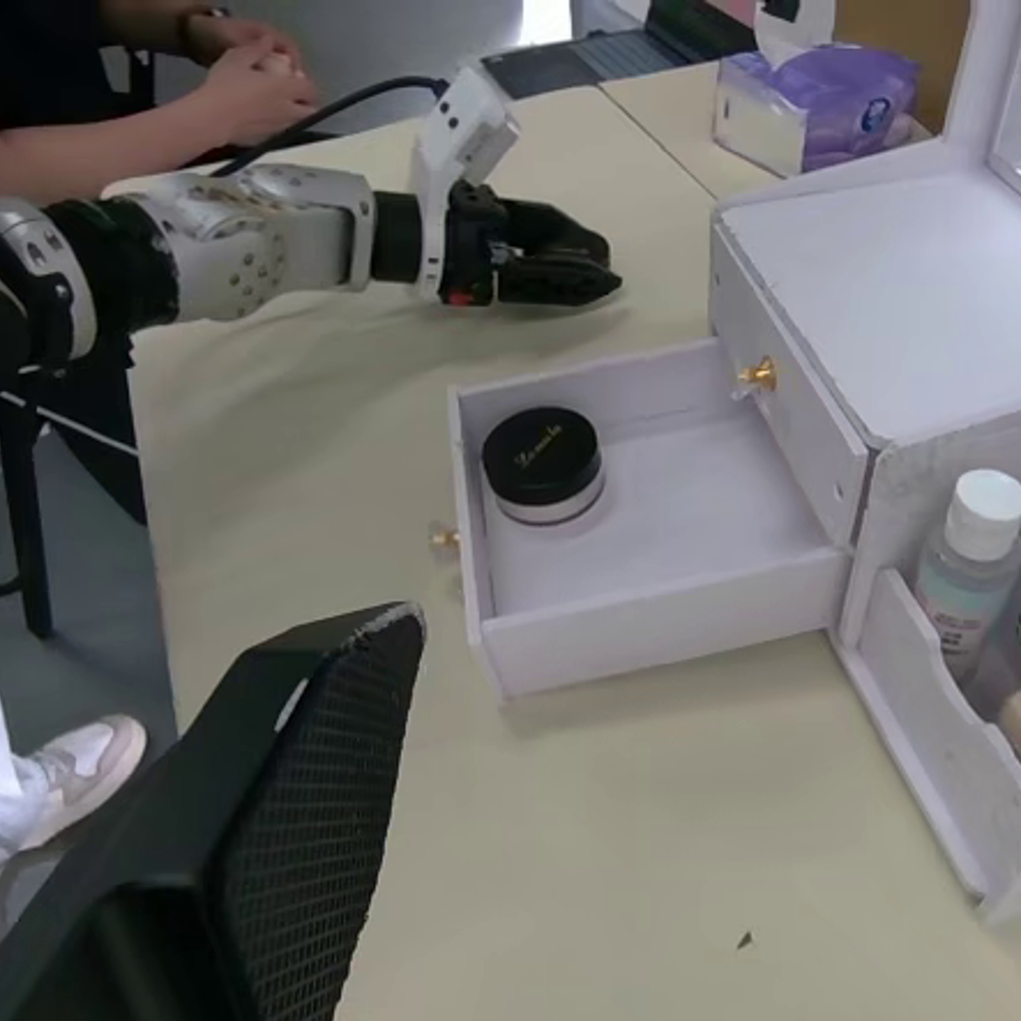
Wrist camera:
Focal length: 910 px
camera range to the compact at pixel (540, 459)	40.0 cm
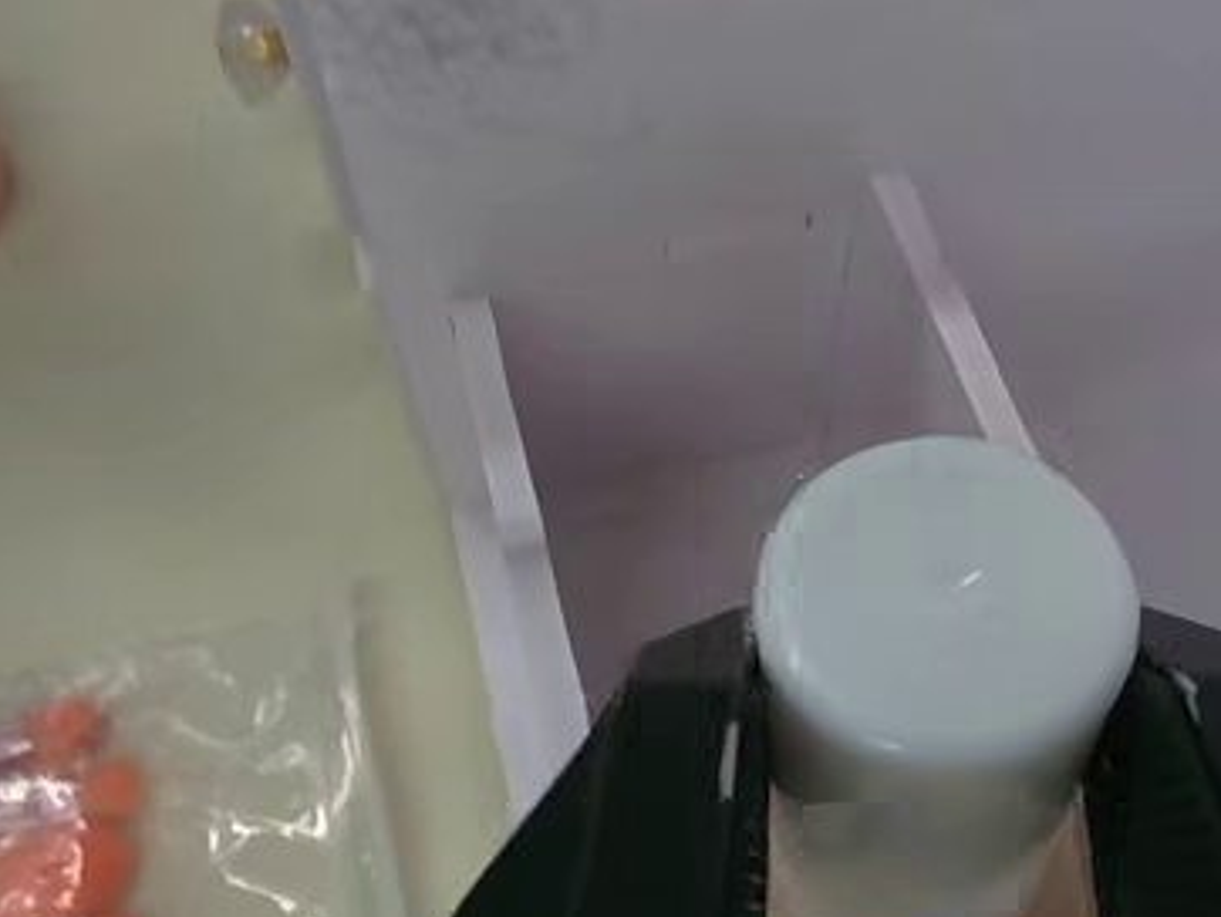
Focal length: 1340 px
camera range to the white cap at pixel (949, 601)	8.6 cm
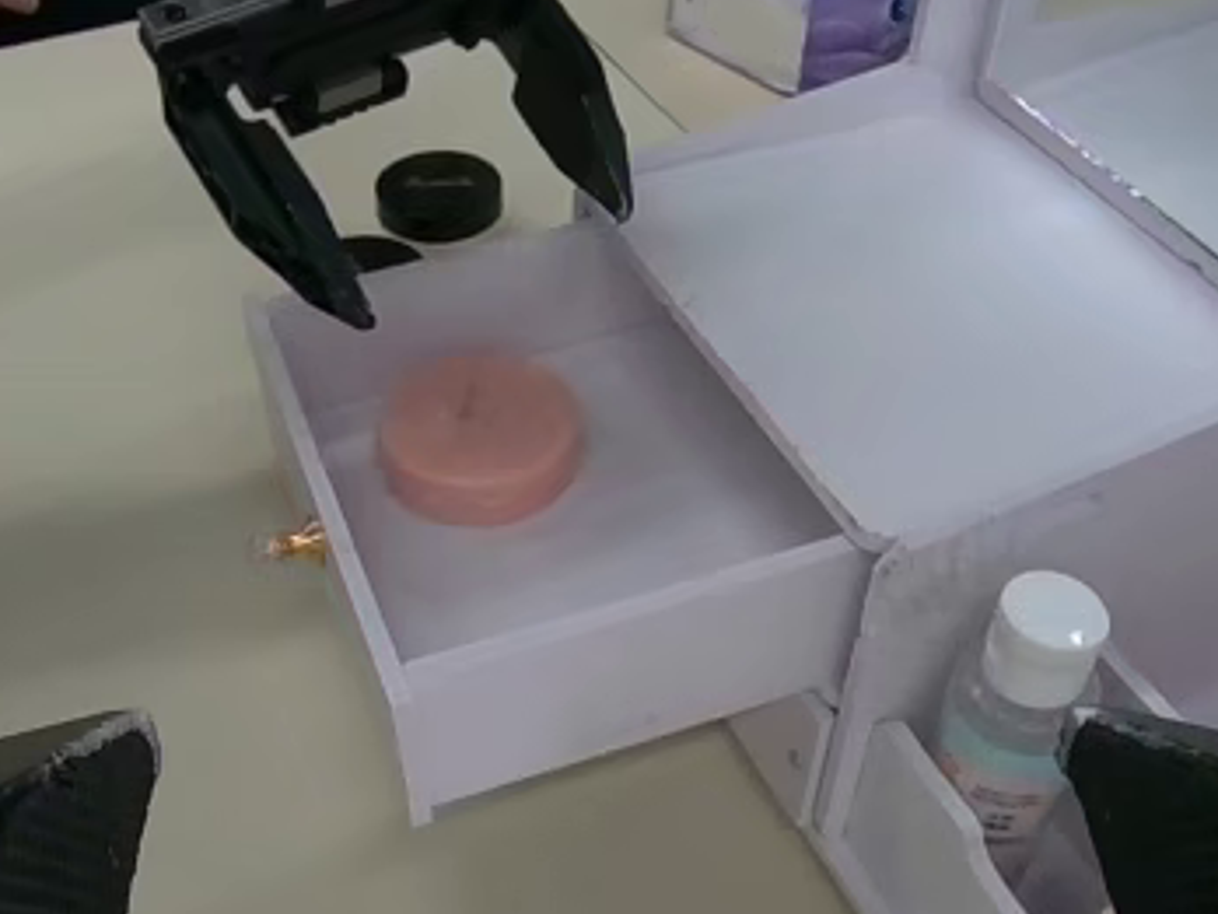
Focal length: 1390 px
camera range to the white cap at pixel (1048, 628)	28.0 cm
